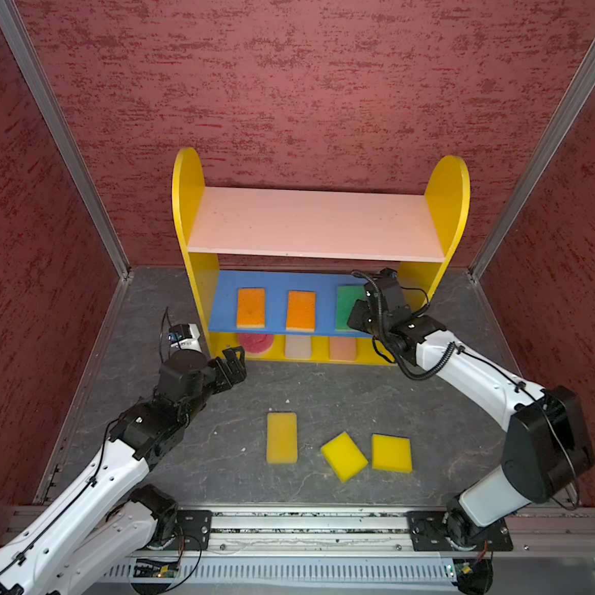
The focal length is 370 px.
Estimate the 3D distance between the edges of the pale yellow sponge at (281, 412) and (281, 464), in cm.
11.7
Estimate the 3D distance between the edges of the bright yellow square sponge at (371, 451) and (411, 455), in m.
0.092
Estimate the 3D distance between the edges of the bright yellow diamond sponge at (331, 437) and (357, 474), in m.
0.093
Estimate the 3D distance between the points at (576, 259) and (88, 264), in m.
1.258
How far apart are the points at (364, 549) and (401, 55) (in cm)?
102.5
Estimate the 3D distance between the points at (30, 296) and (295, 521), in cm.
75.0
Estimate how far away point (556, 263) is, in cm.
92.3
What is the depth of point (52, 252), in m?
0.903
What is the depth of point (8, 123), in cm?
75.8
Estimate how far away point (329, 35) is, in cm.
75.3
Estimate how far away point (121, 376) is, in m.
0.980
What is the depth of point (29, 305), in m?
0.813
